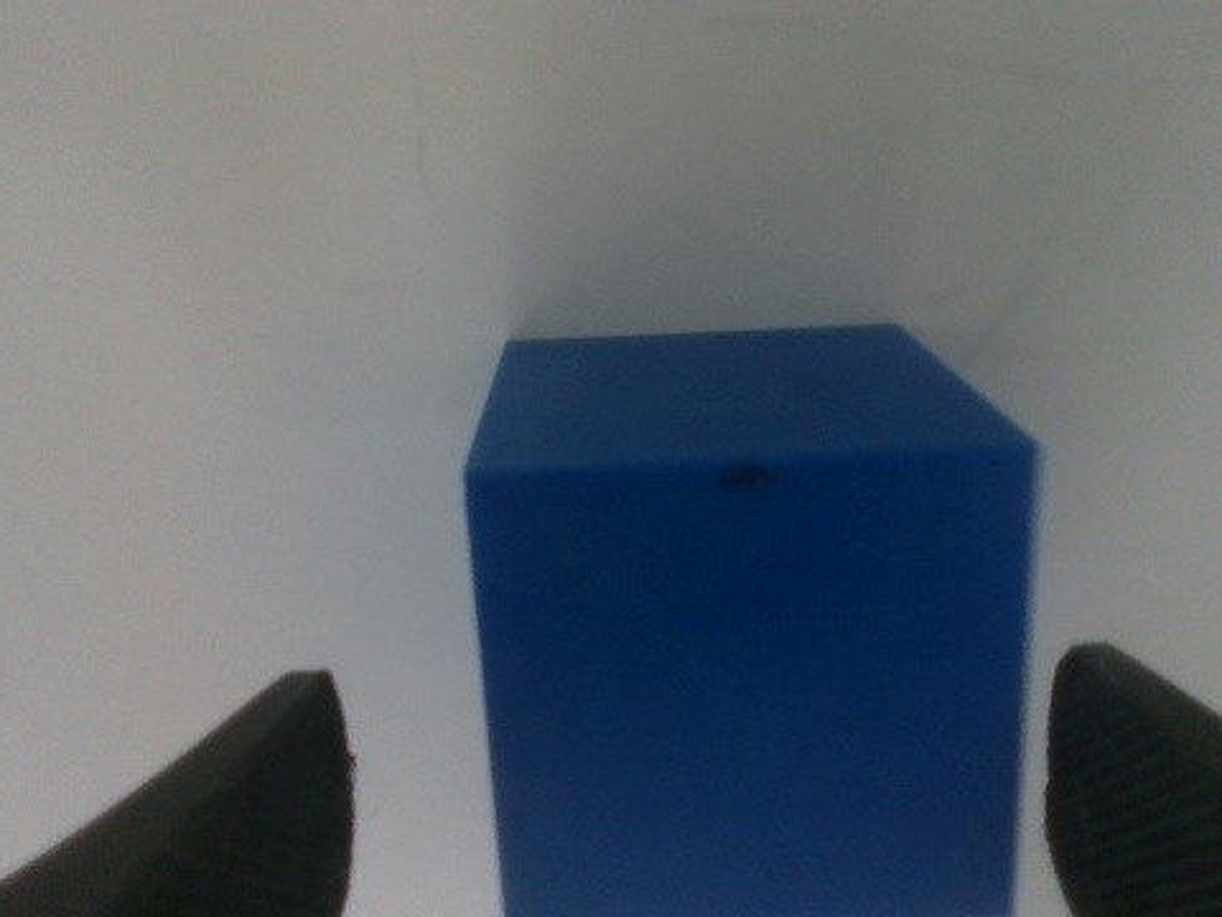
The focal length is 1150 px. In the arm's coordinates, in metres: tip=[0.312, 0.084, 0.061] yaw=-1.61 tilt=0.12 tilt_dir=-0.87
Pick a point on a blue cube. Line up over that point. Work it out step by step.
Blue cube: at (744, 612)
Going straight down, the gripper lands at: (706, 758)
Error right in the picture: about 0.003 m
Error up in the picture: about 0.019 m
Picture right, in the arm's axes = (cos(yaw), sin(yaw)) = (cos(-1.61), sin(-1.61)) = (-0.039, -0.999)
Picture up, in the arm's axes = (-sin(yaw), cos(yaw)) = (0.999, -0.039)
Move = error right * picture right + error up * picture up = 0.003 * (-0.039, -0.999) + 0.019 * (0.999, -0.039) = (0.019, -0.004) m
New position = tip + move = (0.312, 0.084) + (0.019, -0.004) = (0.331, 0.080) m
Length of the move = sqrt(0.019^2 + (-0.004)^2) = 0.019 m
Lined up before moving (within 0.02 m)? 0.019 < 0.02, so yes
